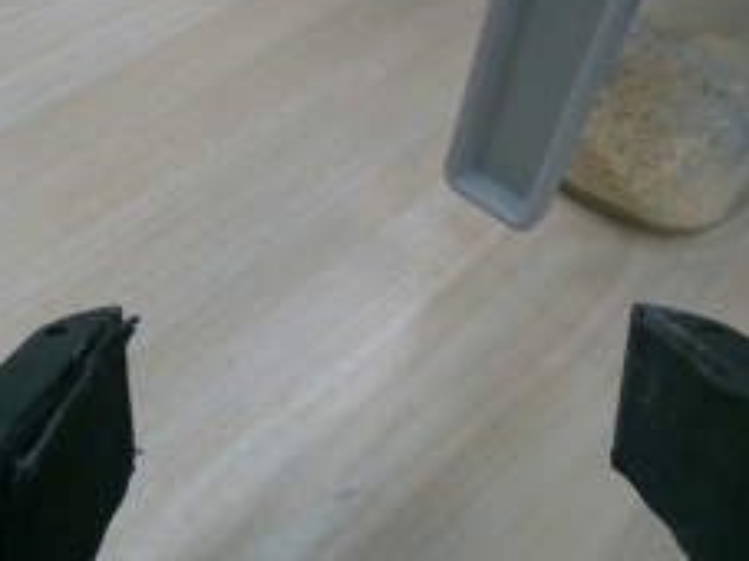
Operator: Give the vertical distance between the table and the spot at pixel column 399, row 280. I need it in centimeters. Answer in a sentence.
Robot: Measured up from the table, the spot at pixel column 399, row 280 is at 0.0 cm.
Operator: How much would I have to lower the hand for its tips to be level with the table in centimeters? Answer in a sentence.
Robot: The tool tip's height over the table is 3.4 cm.
